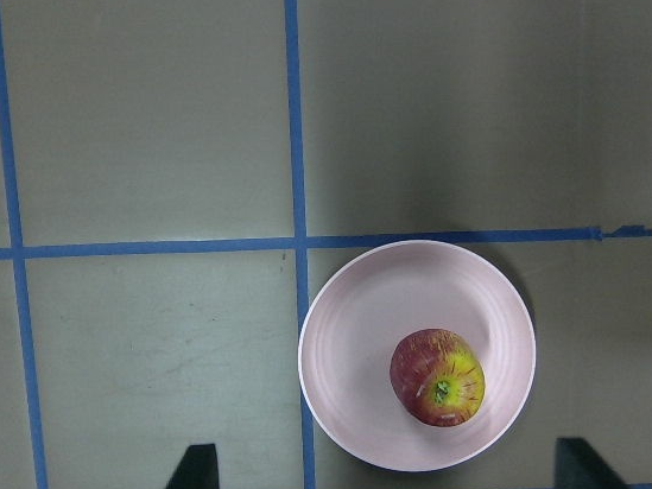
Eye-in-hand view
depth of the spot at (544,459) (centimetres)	49.0
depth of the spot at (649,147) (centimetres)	45.8
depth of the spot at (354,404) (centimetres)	47.6
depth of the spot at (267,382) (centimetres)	48.2
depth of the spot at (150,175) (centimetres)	46.3
